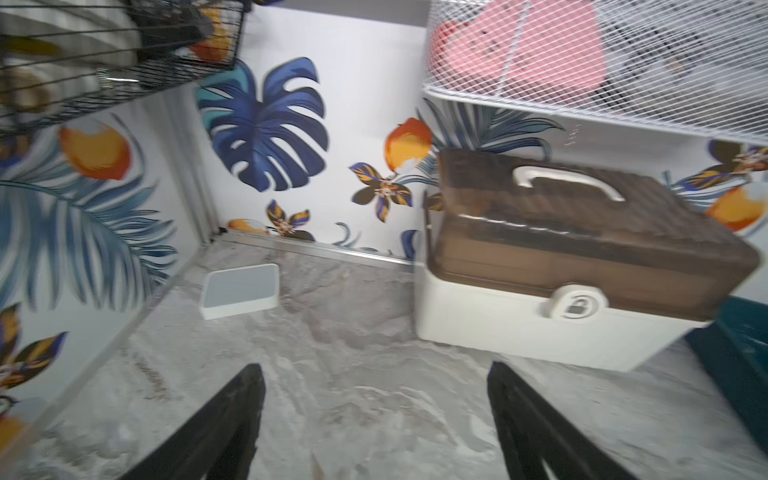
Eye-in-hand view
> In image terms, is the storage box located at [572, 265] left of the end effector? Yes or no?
No.
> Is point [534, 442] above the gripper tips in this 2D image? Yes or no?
No.
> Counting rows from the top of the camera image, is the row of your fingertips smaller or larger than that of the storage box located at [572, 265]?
Larger.
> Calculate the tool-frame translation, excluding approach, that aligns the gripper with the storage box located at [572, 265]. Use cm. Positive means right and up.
(19.4, -6.6)
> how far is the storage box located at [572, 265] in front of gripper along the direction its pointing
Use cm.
16.0
